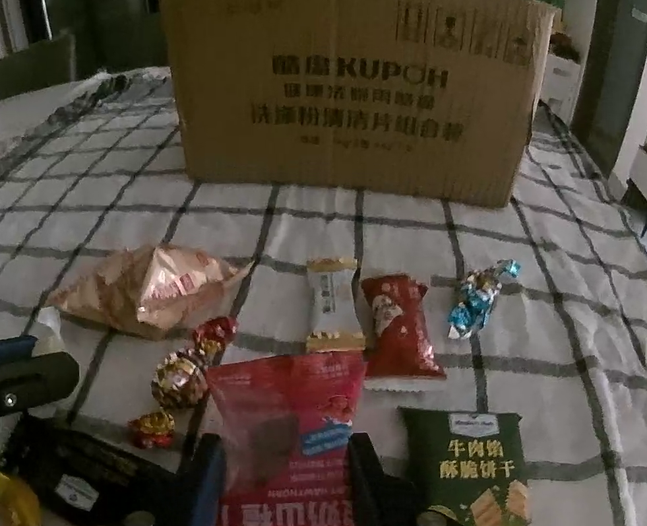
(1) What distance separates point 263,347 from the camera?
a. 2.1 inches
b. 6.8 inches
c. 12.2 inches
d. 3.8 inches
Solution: b. 6.8 inches
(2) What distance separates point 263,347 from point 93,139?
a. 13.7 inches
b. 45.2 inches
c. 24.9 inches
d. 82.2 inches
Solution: a. 13.7 inches
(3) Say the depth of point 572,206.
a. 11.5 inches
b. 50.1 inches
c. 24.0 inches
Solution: a. 11.5 inches
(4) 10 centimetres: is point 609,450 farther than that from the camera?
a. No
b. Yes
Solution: b. Yes
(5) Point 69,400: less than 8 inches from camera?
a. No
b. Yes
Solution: b. Yes
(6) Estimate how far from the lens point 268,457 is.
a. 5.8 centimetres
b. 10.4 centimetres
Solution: b. 10.4 centimetres
